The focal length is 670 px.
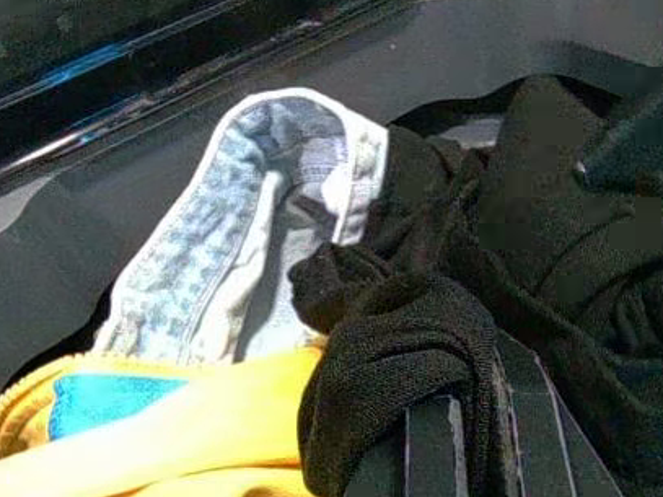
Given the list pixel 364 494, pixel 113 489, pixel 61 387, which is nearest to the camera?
pixel 364 494

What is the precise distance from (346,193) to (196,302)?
7.7cm

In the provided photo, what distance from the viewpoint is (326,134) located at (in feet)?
0.910

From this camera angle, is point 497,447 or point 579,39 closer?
point 497,447

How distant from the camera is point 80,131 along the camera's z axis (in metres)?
0.306

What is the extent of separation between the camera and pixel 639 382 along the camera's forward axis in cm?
11.7

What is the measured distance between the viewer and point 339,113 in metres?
0.271

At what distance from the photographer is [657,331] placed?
0.413 feet

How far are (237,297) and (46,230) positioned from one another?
89 mm

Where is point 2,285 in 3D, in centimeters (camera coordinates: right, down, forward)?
(-13.6, 1.6, 28.3)

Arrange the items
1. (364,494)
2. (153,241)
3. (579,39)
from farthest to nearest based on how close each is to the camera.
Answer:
(579,39) > (153,241) > (364,494)

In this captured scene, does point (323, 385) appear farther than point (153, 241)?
No

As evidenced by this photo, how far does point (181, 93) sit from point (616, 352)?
0.253 m

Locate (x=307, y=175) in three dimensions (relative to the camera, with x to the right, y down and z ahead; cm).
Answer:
(-1.0, -3.1, 28.9)

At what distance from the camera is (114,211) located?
309 millimetres

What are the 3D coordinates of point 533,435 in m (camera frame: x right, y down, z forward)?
(0.023, 0.021, 0.073)

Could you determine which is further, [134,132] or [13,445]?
[134,132]

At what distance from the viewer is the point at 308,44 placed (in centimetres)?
34.7

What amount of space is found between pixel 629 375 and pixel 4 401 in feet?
0.520

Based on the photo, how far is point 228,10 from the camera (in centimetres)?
33.0

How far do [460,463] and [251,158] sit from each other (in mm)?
230

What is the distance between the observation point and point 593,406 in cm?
11.5

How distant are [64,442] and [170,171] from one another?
191 mm
